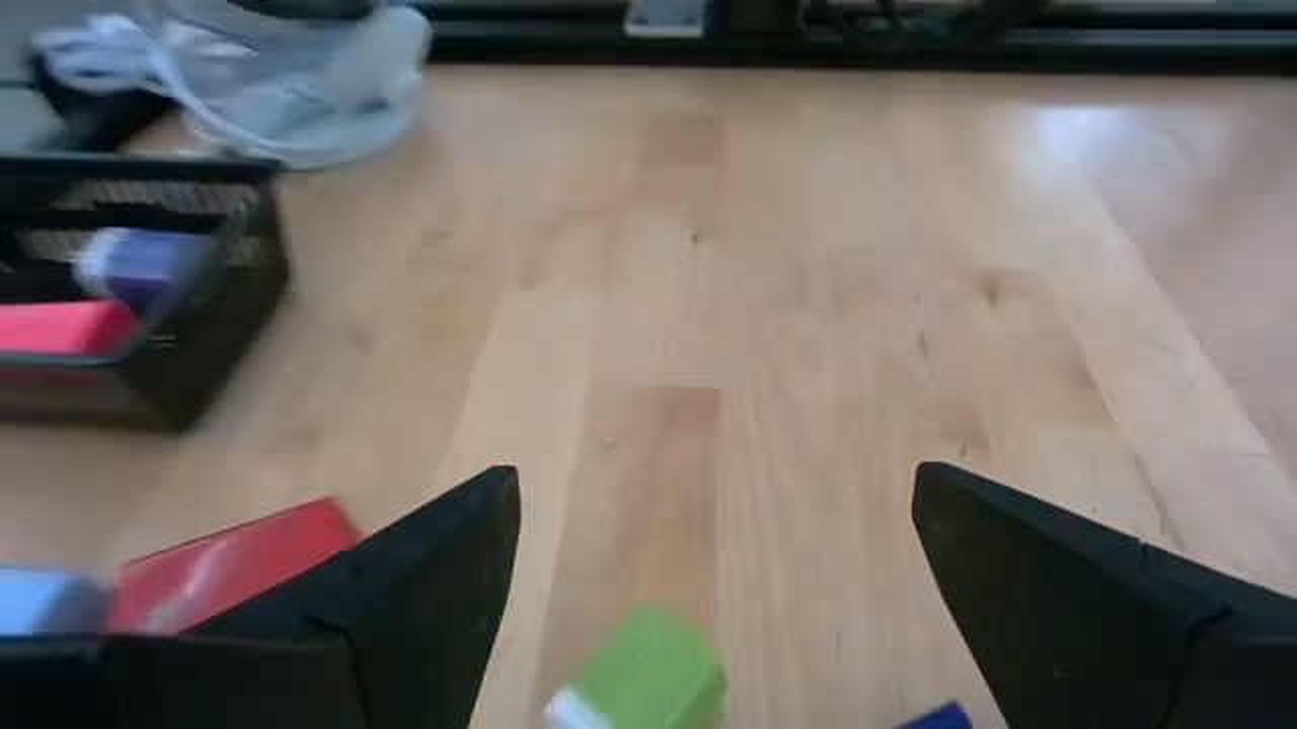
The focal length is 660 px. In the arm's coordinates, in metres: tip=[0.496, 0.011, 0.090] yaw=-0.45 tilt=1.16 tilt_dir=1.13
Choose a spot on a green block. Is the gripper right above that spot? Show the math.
Green block: pixel (645, 675)
Going straight down, the gripper lands at: (700, 649)
Error right in the picture ≈ -0.013 m
Error up in the picture ≈ -0.006 m
Picture right, in the arm's axes = (cos(yaw), sin(yaw)) = (cos(-0.45), sin(-0.45)) = (0.900, -0.435)
Picture up, in the arm's axes = (-sin(yaw), cos(yaw)) = (0.435, 0.900)
Move = error right · picture right + error up · picture up = -0.013 · (0.900, -0.435) + (-0.006) · (0.435, 0.900) = (-0.014, 0.000) m
Target = tip + move = (0.496, 0.011) + (-0.014, 0.000) = (0.482, 0.011) m
Length of the move = √((-0.014)² + 0.000²) = 0.014 m
Lined up (within 0.02 m)? 0.014 < 0.02, so yes
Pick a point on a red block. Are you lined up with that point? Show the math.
Red block: pixel (234, 568)
Going straight down, the gripper lands at: (700, 649)
Error right in the picture ≈ -0.120 m
Error up in the picture ≈ 0.021 m
Picture right, in the arm's axes = (cos(yaw), sin(yaw)) = (cos(-0.45), sin(-0.45)) = (0.900, -0.435)
Picture up, in the arm's axes = (-sin(yaw), cos(yaw)) = (0.435, 0.900)
Move = error right · picture right + error up · picture up = -0.120 · (0.900, -0.435) + 0.021 · (0.435, 0.900) = (-0.099, 0.071) m
Target = tip + move = (0.496, 0.011) + (-0.099, 0.071) = (0.397, 0.082) m
Length of the move = √((-0.099)² + 0.071²) = 0.122 m
Lined up (within 0.02 m)? 0.122 ≥ 0.02, so no
